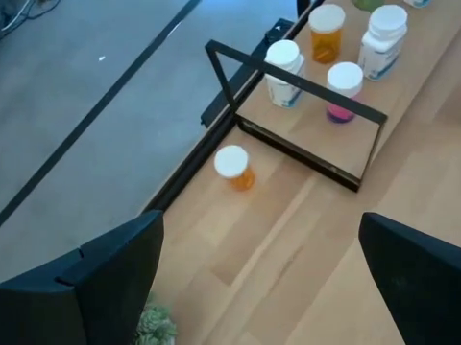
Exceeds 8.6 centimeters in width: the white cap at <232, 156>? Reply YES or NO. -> NO
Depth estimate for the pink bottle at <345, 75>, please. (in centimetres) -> Its depth is about 34.5 centimeters.
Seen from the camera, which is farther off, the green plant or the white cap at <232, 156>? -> That would be the white cap.
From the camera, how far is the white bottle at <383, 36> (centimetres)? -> It's roughly 36.0 centimeters from the lens.
